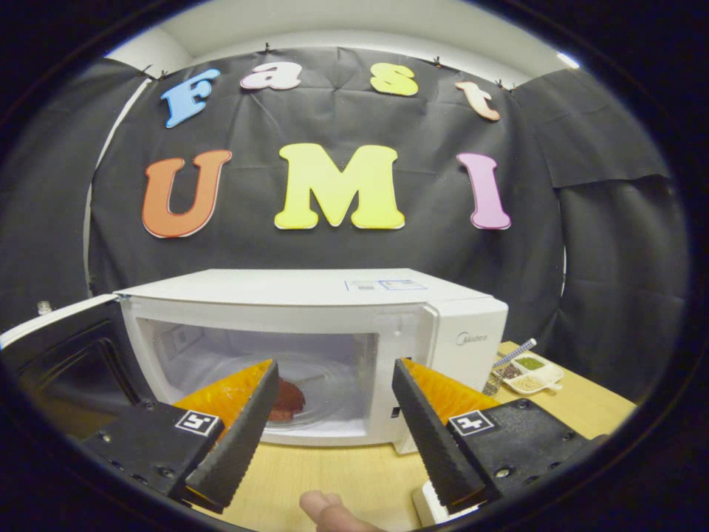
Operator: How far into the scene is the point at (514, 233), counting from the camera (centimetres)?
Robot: 67.3 centimeters
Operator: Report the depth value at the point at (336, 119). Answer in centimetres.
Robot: 61.4 centimeters
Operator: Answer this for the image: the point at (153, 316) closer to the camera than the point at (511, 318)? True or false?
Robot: true
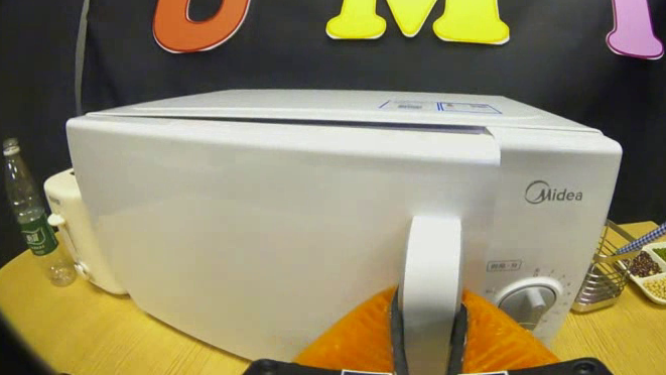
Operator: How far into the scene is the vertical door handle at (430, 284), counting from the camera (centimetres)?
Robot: 10.7 centimeters
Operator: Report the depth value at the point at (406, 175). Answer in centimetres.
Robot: 12.1 centimeters
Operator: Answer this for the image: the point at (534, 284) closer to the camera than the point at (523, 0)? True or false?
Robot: true
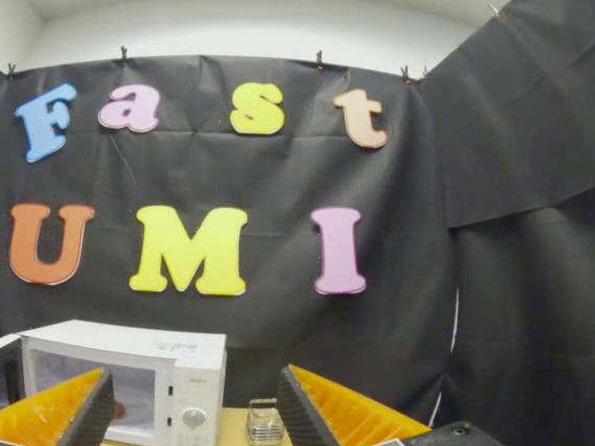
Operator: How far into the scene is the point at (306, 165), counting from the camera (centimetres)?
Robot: 109.6 centimeters
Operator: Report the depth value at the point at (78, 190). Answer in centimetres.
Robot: 91.3 centimeters
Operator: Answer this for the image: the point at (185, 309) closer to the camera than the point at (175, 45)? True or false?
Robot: true
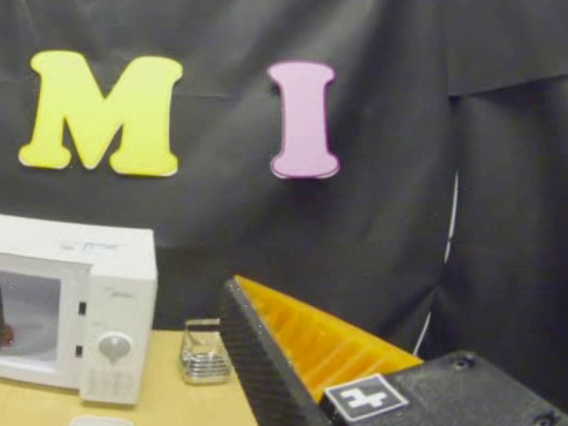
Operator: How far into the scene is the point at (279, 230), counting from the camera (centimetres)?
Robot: 102.0 centimeters
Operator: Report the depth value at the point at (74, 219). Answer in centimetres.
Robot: 88.0 centimeters
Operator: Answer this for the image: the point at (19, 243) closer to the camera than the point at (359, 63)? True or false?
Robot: true
